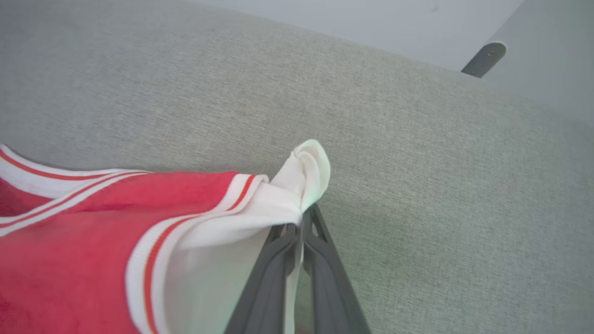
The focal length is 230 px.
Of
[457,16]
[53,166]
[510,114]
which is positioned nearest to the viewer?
[53,166]

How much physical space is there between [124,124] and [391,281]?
0.773 ft

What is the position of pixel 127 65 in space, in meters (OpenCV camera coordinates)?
(-0.157, -0.110, 0.207)

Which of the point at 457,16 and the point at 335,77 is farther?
the point at 457,16

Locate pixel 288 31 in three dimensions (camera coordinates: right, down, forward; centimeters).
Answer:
(-0.9, -15.9, 23.7)

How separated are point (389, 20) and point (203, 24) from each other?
0.288m

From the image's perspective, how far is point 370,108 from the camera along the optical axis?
0.654 ft

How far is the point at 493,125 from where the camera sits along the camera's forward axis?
203mm

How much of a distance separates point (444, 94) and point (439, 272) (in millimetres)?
161

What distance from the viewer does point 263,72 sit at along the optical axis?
0.209 m

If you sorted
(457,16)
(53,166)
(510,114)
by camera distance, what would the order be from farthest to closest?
(457,16) > (510,114) > (53,166)

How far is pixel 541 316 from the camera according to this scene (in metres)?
0.151

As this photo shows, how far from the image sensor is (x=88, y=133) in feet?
0.588

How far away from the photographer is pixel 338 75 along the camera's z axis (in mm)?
213

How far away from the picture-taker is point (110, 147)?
175 millimetres

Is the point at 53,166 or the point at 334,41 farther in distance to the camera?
the point at 334,41

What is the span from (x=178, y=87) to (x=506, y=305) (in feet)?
0.998

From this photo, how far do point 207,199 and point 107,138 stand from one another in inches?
4.28

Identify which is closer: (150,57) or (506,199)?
(506,199)

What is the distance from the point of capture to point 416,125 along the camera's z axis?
0.642 ft

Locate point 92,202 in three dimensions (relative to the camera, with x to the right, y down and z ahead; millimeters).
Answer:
(-137, 12, 149)

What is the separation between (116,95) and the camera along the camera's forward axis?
19.3 cm
